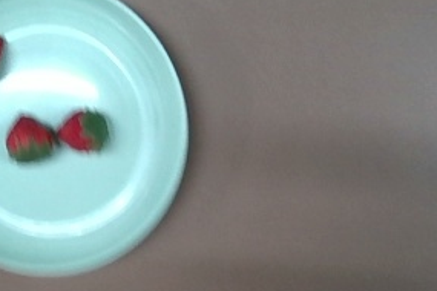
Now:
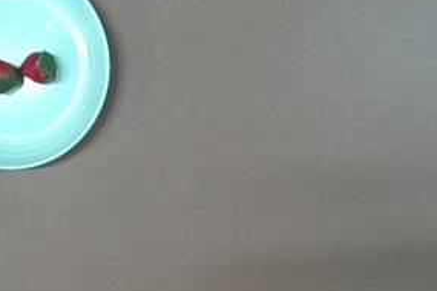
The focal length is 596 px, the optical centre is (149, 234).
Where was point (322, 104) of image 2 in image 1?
out of view
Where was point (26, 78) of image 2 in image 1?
[64, 143]
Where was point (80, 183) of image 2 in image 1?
out of view
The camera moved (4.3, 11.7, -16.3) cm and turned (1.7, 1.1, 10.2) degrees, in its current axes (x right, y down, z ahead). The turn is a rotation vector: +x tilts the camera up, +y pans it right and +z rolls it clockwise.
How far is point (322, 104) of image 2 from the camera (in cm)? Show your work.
Same point in image 1: out of view, so can't triangulate
Estimated depth: about 59.5 cm
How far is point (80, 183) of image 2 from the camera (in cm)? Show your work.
Same point in image 1: out of view, so can't triangulate
Estimated depth: about 61.2 cm
